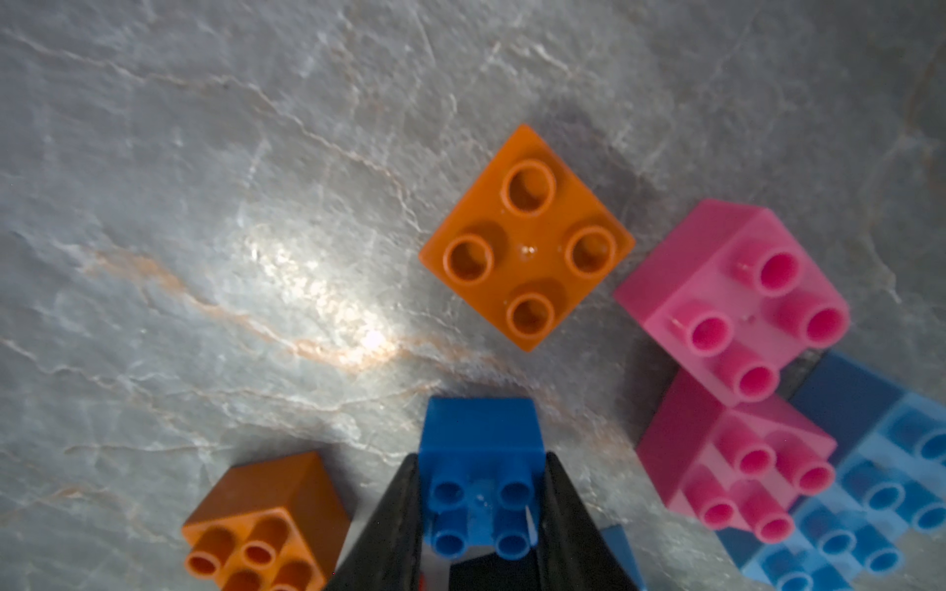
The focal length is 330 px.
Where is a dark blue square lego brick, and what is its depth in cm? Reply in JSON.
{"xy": [481, 454], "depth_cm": 8.2}
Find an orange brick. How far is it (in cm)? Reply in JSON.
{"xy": [530, 241], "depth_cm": 6.5}
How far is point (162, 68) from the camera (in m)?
0.072
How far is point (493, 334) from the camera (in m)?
0.091
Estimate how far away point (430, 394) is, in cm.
9.8
